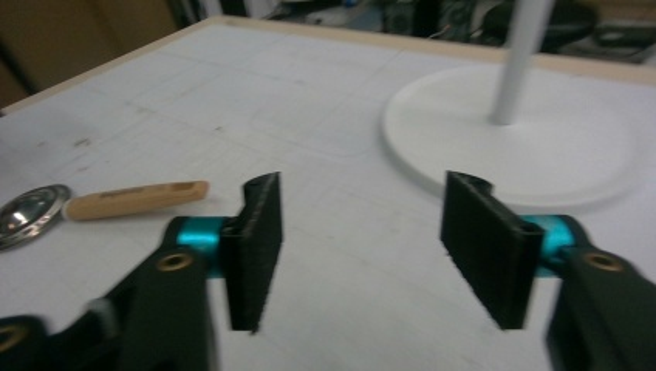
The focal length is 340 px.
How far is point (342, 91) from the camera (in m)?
0.384
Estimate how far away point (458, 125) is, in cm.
29.2
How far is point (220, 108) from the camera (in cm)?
38.7
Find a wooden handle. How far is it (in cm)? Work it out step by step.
Location: (135, 200)
Edges: (133, 187), (137, 212)
Size in the image = √((137 − 133)² + (212 − 187)²) = 25 px
Actual size ≈ 1.9 cm
Depth = focal length × actual size / size in the image = 340 × 1.9 / 25 = 25.8 cm
